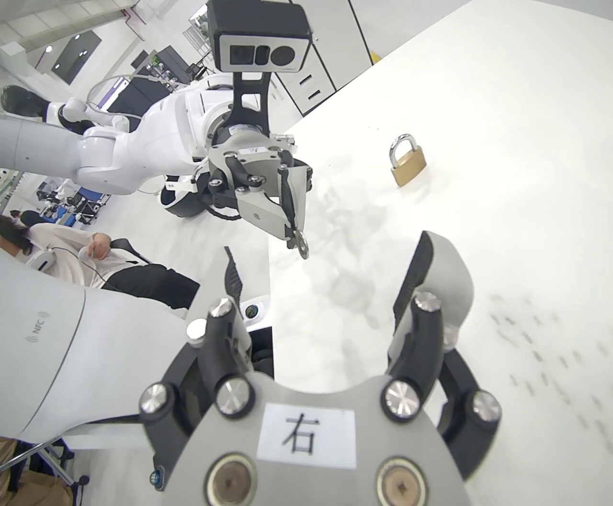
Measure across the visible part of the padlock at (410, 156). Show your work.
Actual size ≈ 4.1 cm
Edge pixels: (391, 165), (422, 151)
Apparent size = √((422 − 391)² + (165 − 151)²) = 34 px
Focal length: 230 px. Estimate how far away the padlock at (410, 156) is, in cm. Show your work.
Depth = focal length × actual size / apparent size = 230 × 4.1 / 34 = 27.7 cm
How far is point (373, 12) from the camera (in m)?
2.671
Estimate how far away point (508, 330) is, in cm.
17.2
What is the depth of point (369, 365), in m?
0.219
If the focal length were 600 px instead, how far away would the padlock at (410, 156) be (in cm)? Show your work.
Depth = focal length × actual size / apparent size = 600 × 4.1 / 34 = 72.4 cm
